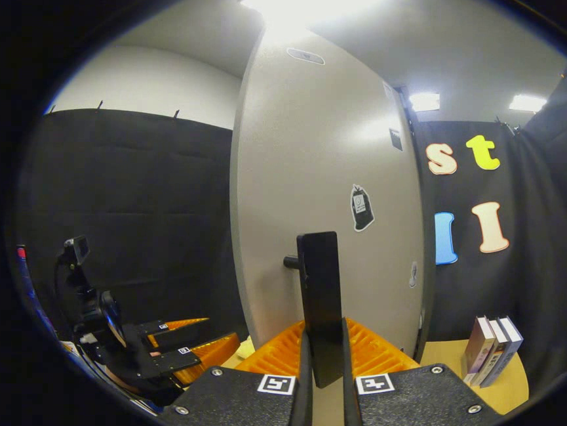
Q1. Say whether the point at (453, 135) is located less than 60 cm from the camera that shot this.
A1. no

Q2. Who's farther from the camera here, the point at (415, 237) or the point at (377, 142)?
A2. the point at (415, 237)

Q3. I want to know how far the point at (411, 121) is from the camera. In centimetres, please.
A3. approximately 34.4 cm

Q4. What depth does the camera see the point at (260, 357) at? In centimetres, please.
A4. approximately 9.1 cm

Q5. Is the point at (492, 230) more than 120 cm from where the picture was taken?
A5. no

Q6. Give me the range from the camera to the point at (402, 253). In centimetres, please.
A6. approximately 28.0 cm

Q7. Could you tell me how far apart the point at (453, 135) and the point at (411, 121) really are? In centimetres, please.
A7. approximately 92.1 cm

